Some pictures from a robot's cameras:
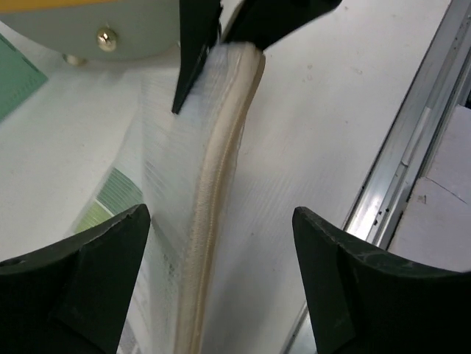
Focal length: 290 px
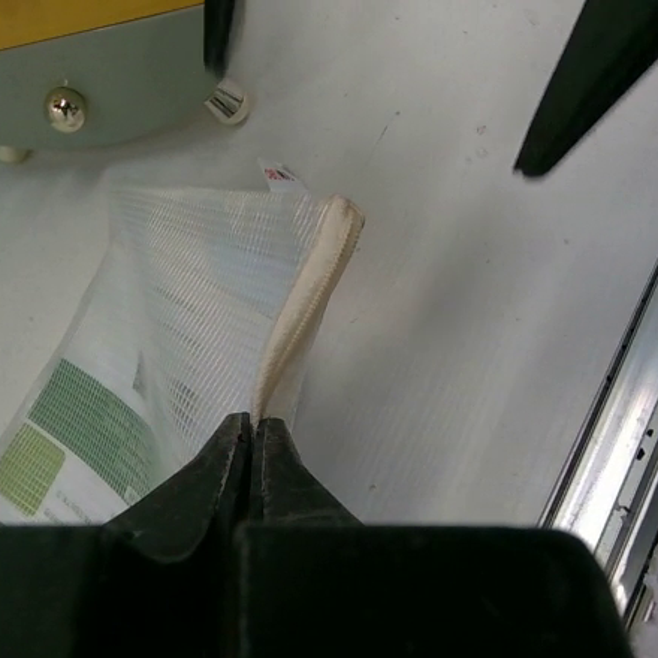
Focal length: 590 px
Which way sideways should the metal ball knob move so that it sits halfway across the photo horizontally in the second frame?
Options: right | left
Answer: right
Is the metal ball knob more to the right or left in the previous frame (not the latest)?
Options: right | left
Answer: left
